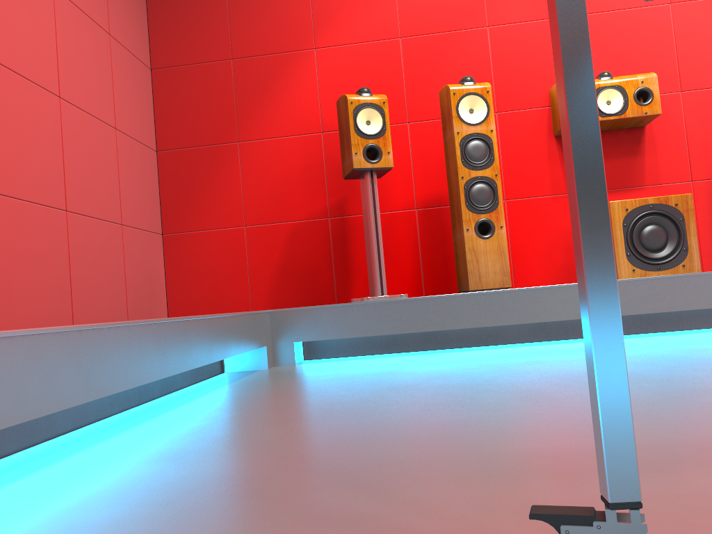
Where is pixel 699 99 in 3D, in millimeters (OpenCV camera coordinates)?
(1882, -919, 3376)

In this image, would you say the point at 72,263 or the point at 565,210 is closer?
the point at 72,263

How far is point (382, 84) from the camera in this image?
356 centimetres

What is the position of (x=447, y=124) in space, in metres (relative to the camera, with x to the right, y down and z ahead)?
(0.45, -0.71, 3.05)

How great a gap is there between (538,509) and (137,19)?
375cm

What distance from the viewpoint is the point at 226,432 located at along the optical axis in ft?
4.27

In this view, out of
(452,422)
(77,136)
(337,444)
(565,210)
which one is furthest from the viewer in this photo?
(565,210)

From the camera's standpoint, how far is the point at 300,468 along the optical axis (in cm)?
96

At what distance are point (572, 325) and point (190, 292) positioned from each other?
2.12m

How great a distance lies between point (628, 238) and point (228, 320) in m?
1.81

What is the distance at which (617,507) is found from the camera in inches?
18.9

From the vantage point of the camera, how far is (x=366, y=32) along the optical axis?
3.58 metres

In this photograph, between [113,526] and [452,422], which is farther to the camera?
[452,422]

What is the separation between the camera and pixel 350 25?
11.8ft

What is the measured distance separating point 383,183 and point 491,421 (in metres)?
2.46

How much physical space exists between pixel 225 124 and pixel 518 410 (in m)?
2.85

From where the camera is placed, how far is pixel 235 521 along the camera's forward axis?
74cm

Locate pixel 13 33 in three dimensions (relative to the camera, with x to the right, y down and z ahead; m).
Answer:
(-1.33, -0.91, 2.40)

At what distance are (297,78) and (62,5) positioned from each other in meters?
1.28

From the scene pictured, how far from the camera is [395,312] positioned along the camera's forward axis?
2.70 meters

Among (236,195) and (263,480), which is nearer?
(263,480)

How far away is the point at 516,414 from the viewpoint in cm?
123

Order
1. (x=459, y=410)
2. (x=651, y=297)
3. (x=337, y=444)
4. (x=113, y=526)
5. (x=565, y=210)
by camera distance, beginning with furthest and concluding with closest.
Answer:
(x=565, y=210) → (x=651, y=297) → (x=459, y=410) → (x=337, y=444) → (x=113, y=526)
